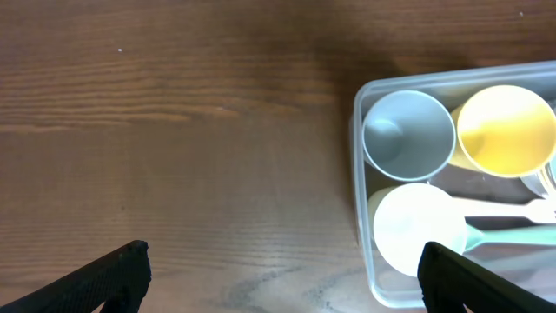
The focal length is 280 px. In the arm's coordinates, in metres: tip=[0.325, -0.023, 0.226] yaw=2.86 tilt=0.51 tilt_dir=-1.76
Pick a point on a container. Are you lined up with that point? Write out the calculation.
Container: pixel (524, 263)
Going straight down, the gripper lands at: (290, 197)
Offset right in the image ≈ 0.261 m
Offset up in the image ≈ -0.071 m
Image right, in the arm's axes = (cos(yaw), sin(yaw)) = (cos(2.86), sin(2.86)) = (-0.961, 0.278)
Image up, in the arm's axes = (-sin(yaw), cos(yaw)) = (-0.278, -0.961)
Move = offset right × image right + offset up × image up = 0.261 × (-0.961, 0.278) + (-0.071) × (-0.278, -0.961) = (-0.231, 0.141) m
Target = tip + move = (0.325, -0.023) + (-0.231, 0.141) = (0.094, 0.118) m
Distance to move = √((-0.231)² + 0.141²) = 0.271 m
Lined up (within 0.02 m)? 0.271 ≥ 0.02, so no
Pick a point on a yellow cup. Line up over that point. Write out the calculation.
Yellow cup: pixel (505, 120)
Going straight down, the gripper lands at: (290, 197)
Offset right in the image ≈ 0.193 m
Offset up in the image ≈ 0.077 m
Image right, in the arm's axes = (cos(yaw), sin(yaw)) = (cos(2.86), sin(2.86)) = (-0.961, 0.278)
Image up, in the arm's axes = (-sin(yaw), cos(yaw)) = (-0.278, -0.961)
Move = offset right × image right + offset up × image up = 0.193 × (-0.961, 0.278) + 0.077 × (-0.278, -0.961) = (-0.207, -0.020) m
Target = tip + move = (0.325, -0.023) + (-0.207, -0.020) = (0.118, -0.043) m
Distance to move = √((-0.207)² + (-0.020)²) = 0.208 m
Lined up before the move (within 0.02 m)? 0.208 ≥ 0.02, so no
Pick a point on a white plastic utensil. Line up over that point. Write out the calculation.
White plastic utensil: pixel (537, 211)
Going straight down, the gripper lands at: (290, 197)
Offset right in the image ≈ 0.268 m
Offset up in the image ≈ -0.012 m
Image right, in the arm's axes = (cos(yaw), sin(yaw)) = (cos(2.86), sin(2.86)) = (-0.961, 0.278)
Image up, in the arm's axes = (-sin(yaw), cos(yaw)) = (-0.278, -0.961)
Move = offset right × image right + offset up × image up = 0.268 × (-0.961, 0.278) + (-0.012) × (-0.278, -0.961) = (-0.254, 0.086) m
Target = tip + move = (0.325, -0.023) + (-0.254, 0.086) = (0.071, 0.063) m
Distance to move = √((-0.254)² + 0.086²) = 0.268 m
Lined up before the move (within 0.02 m)? 0.268 ≥ 0.02, so no
